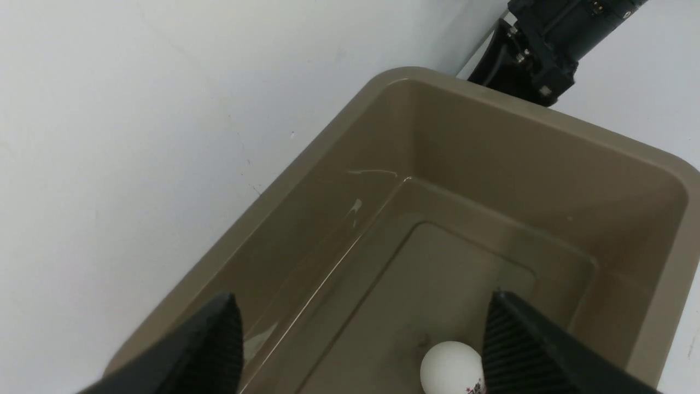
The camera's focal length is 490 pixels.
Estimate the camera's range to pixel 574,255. The distance from the camera to pixel 574,255 comes out to 14.9 inches.
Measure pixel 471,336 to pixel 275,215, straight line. Measured in 3D, the distance from pixel 471,336 to pixel 275,215 is 6.4 inches.
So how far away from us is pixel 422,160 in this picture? The depth of pixel 422,160 is 16.2 inches.
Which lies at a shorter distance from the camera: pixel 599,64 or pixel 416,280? Of the two, pixel 599,64 and pixel 416,280, the one nearest the camera is pixel 416,280.
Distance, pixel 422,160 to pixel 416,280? The 3D distance between pixel 422,160 and pixel 416,280 comes to 4.1 inches.
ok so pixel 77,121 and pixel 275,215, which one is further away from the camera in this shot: Between pixel 77,121 and pixel 275,215, the greater distance from the camera belongs to pixel 275,215.
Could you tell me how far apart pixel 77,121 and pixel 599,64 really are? A string stretched from pixel 77,121 to pixel 599,64 would measure 19.3 inches.
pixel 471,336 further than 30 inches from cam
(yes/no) no
